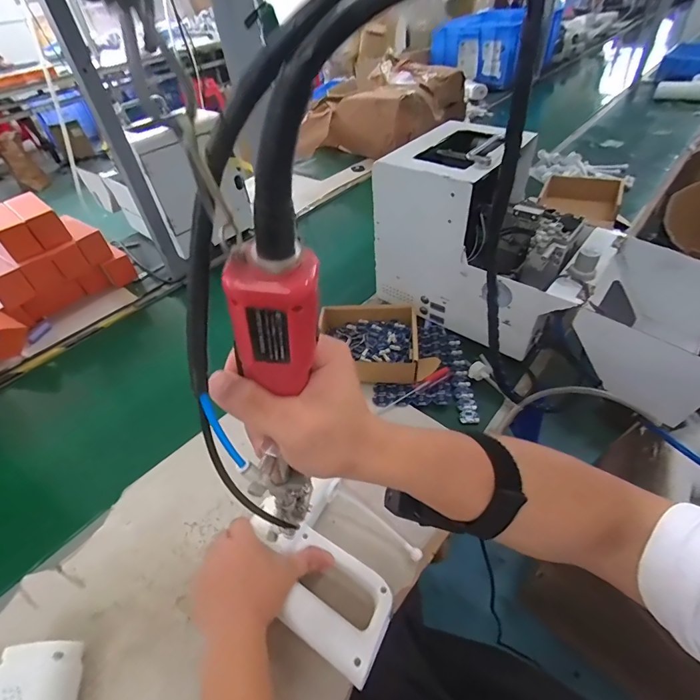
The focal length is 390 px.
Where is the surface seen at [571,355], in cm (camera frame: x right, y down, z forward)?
(34.2, 0.9, 60.3)

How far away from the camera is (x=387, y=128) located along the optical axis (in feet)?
3.782

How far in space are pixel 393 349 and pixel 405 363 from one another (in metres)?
0.040

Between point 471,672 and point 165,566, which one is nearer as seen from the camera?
point 165,566

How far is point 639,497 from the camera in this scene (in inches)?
11.61

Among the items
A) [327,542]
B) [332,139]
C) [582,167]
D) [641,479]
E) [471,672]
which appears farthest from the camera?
[332,139]

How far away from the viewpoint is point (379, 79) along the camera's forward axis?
1247 mm

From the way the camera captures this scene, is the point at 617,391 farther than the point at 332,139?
No

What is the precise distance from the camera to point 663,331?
68.9 centimetres

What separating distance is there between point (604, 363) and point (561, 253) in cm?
16.4

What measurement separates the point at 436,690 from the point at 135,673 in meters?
0.356

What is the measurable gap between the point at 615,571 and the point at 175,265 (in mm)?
942

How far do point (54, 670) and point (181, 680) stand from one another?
117 mm

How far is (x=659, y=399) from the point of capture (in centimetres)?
52.2

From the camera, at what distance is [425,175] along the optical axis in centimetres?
53.8

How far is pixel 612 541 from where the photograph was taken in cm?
28.6

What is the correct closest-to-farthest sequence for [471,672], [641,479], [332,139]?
[471,672]
[641,479]
[332,139]

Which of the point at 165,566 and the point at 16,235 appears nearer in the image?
the point at 165,566

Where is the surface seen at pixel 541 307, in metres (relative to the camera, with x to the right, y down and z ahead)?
(0.270, -0.060, 0.550)

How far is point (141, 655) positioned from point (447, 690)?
372 mm

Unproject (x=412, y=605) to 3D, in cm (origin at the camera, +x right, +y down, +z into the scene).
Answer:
(10.2, 42.0, 64.0)

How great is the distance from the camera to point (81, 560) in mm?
469

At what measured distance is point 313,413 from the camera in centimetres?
21.1
